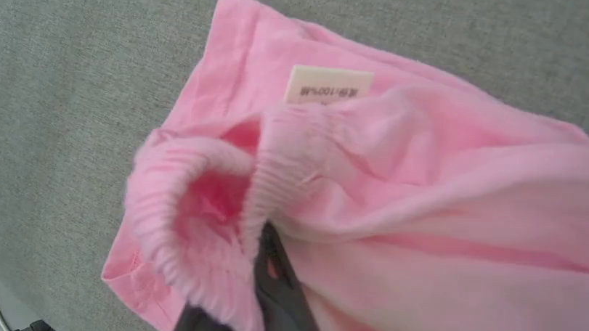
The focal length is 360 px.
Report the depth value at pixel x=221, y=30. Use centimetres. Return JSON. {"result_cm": 18}
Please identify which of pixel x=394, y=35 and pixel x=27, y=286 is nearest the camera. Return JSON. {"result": "pixel x=394, y=35"}
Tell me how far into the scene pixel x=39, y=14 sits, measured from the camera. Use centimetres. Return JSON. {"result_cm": 22}
